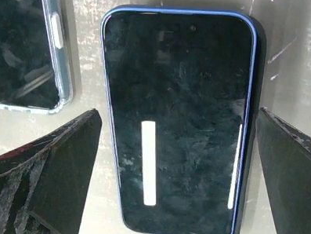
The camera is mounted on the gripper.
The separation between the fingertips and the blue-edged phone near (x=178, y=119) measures 0.002 m.
